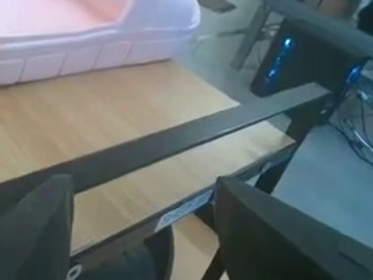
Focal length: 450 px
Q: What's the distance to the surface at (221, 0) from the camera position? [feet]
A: 13 feet
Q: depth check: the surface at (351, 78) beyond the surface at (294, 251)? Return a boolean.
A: True
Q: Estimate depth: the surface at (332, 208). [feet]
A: 8 feet
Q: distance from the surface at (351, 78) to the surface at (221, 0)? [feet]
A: 5 feet
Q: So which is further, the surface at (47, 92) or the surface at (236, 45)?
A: The surface at (236, 45)
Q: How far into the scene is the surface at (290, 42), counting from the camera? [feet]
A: 10 feet
